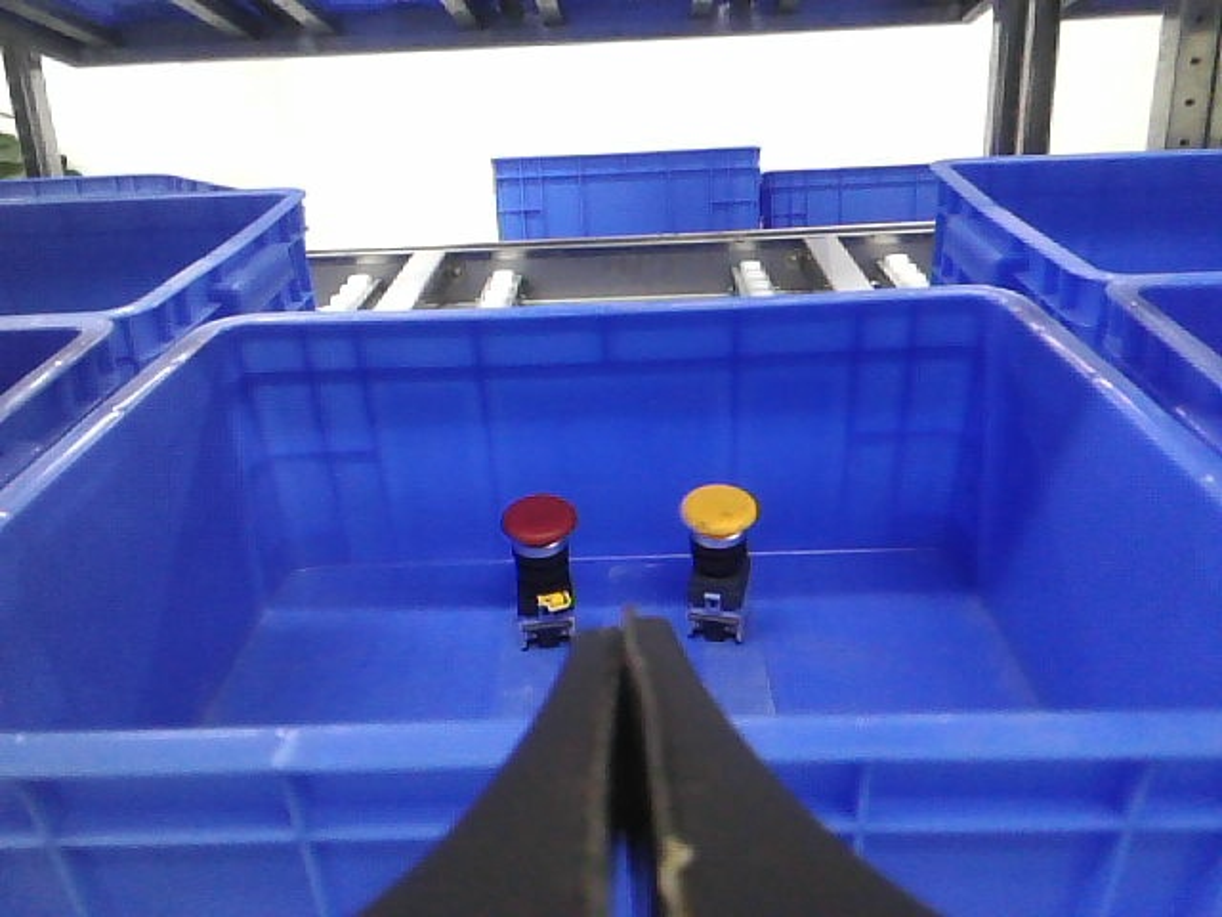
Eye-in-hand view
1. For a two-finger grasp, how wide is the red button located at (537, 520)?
Maybe 3.7 centimeters.
